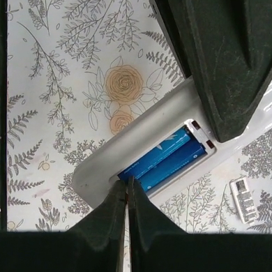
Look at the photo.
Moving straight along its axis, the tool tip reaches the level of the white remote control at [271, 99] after 2.2 cm.
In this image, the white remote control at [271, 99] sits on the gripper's right.
